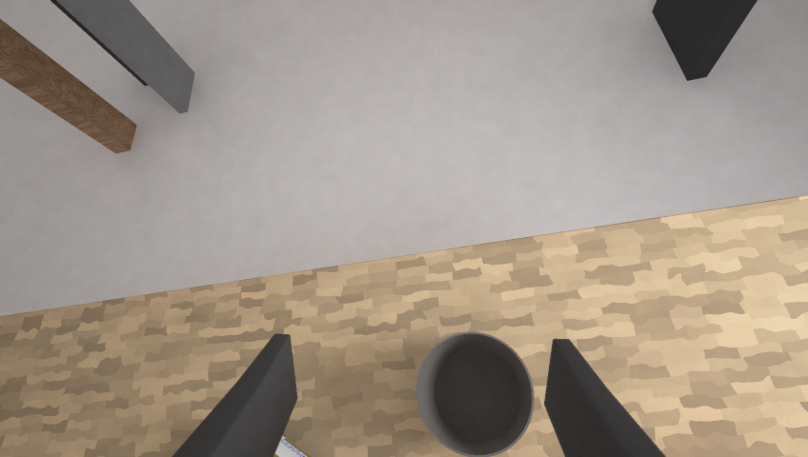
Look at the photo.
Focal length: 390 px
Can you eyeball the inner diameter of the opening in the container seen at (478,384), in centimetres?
9.6 centimeters
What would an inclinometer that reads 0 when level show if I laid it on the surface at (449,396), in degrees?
0 deg
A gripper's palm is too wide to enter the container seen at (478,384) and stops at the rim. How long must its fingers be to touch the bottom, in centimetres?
7.6 centimeters
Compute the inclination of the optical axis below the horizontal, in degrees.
64 deg
